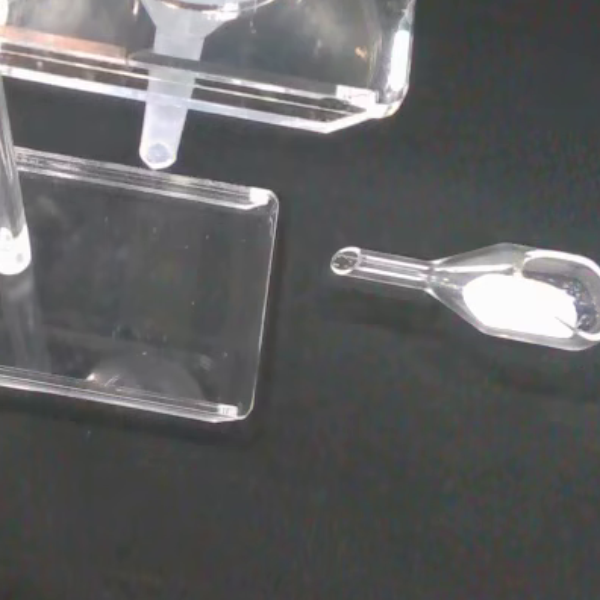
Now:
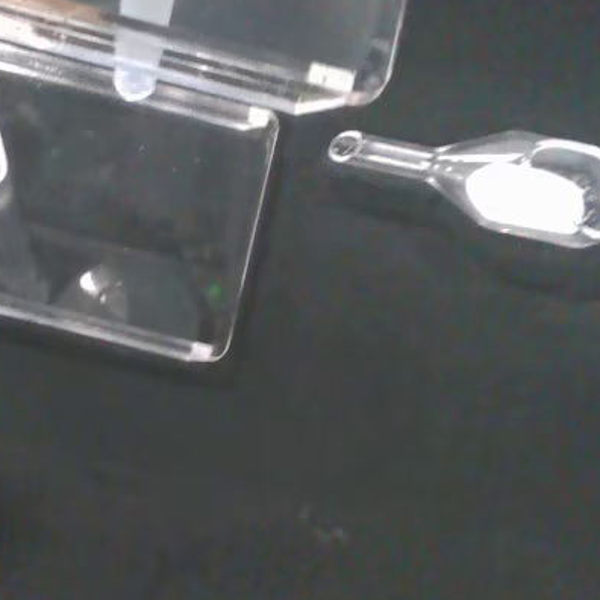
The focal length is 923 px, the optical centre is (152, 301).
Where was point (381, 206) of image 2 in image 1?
[383, 315]
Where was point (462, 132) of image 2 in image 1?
[455, 246]
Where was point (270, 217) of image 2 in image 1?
[279, 327]
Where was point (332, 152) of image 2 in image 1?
[333, 266]
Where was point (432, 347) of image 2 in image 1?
[442, 449]
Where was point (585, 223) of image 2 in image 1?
[580, 327]
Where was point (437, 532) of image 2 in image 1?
out of view
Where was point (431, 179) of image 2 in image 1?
[428, 289]
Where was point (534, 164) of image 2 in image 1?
[525, 273]
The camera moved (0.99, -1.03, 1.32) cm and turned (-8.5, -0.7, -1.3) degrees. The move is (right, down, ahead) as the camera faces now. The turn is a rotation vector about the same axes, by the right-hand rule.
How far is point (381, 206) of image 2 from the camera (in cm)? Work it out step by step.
In image 1: (383, 315)
Lens distortion: small
Without the rotation = (383, 315) rotated by (8.5, 0.7, 1.3) degrees = (398, 183)
Shift in y = 183 - 206 = -23 px
Pixels from centre = 183 - 301 = -118 px
Depth = (focal length × move down - pixels from centre × move ahead) / shift = (923 × (-1.03) - (-118) × 1.32) / (-23) = (-950.69 - (-155.76)) / (-23) = -794.93 / (-23) = 34.6 cm
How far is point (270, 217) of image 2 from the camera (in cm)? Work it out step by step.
In image 1: (279, 327)
Lens distortion: small
Without the rotation = (279, 327) rotated by (8.5, 0.7, 1.3) degrees = (292, 193)
Shift in y = 193 - 217 = -24 px
Pixels from centre = 193 - 301 = -108 px
Depth = (focal length × move down - pixels from centre × move ahead) / shift = (923 × (-1.03) - (-108) × 1.32) / (-24) = (-950.69 - (-142.56)) / (-24) = -808.13 / (-24) = 33.7 cm
